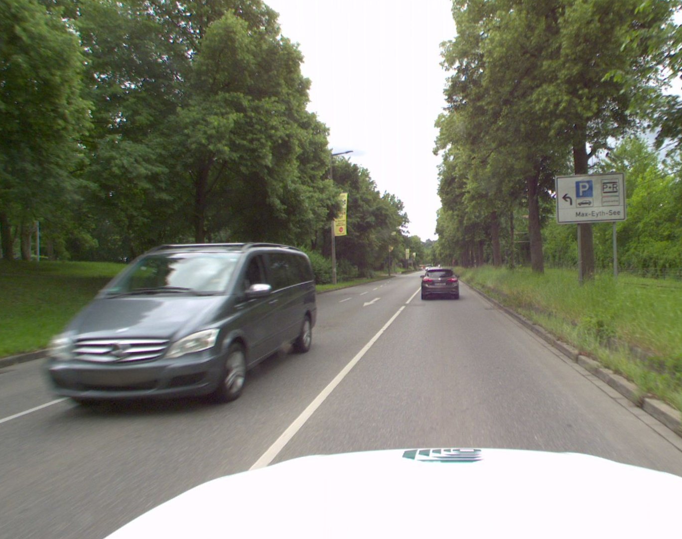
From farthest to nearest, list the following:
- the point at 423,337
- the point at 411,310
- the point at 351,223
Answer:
the point at 351,223 → the point at 411,310 → the point at 423,337

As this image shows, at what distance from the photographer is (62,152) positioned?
1674 cm

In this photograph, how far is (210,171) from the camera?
903 inches

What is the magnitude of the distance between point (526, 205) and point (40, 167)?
1955cm

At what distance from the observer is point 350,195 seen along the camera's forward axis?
46608 mm

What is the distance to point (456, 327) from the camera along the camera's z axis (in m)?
11.7

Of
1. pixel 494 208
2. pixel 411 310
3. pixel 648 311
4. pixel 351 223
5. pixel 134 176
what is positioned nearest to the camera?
pixel 648 311

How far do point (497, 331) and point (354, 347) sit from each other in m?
3.64

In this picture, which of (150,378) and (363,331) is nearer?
(150,378)

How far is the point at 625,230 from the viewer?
156 ft

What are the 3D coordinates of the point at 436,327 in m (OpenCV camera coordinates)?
(2.42, 1.43, 11.75)

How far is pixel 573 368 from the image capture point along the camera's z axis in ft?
21.3

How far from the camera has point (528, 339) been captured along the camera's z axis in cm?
926

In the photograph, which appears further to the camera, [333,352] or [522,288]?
[522,288]

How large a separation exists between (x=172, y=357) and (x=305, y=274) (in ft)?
12.0

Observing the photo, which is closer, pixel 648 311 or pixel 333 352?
pixel 648 311

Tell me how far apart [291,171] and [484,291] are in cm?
1155

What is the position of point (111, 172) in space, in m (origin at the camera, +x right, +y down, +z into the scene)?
(-7.30, -3.18, 17.78)

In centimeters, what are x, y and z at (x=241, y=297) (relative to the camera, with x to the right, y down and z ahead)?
(-125, 37, 688)

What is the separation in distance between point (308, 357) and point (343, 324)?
4771mm

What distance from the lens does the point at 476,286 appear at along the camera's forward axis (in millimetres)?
29980

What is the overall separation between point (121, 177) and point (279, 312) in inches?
501

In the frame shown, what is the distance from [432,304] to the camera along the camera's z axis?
19.2 m
